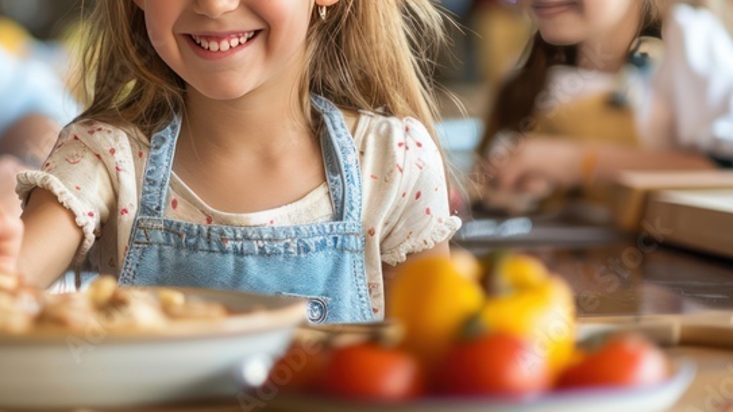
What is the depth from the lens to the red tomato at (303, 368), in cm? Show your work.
Edges: (311, 343), (283, 389)
True size across the view ≈ 2.7 cm
Apparent size = √((311 - 283)² + (389 - 343)²) = 54 px
Focal length ≈ 1430 px
Depth = focal length · true size / apparent size = 1430 · 2.7 / 54 = 71.5 cm
